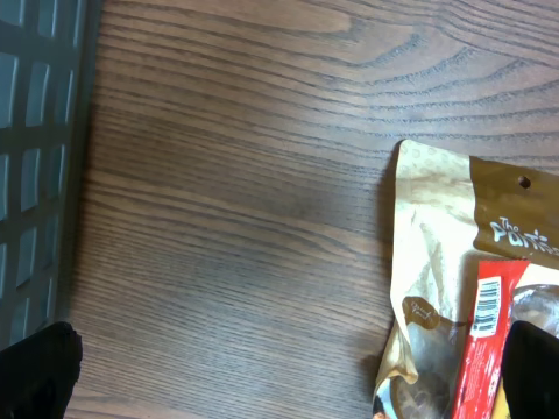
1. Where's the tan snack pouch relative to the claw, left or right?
right
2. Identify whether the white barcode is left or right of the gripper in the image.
right
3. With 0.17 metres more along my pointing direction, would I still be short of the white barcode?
no
